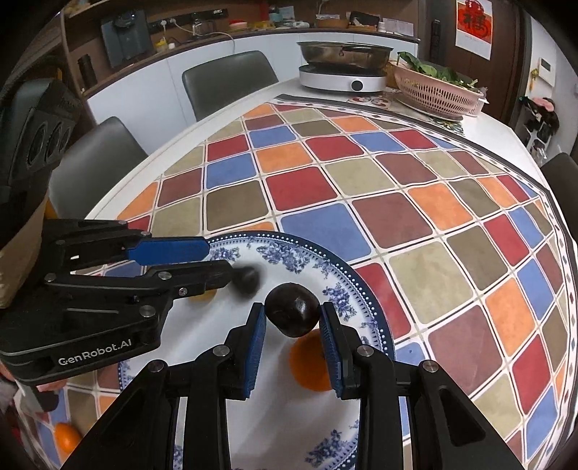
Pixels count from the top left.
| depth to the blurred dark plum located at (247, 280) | 0.178 meters |
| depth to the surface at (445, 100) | 0.310 meters |
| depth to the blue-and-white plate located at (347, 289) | 0.158 meters |
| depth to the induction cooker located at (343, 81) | 0.410 meters |
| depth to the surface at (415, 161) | 0.267 meters |
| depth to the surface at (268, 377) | 0.135 meters |
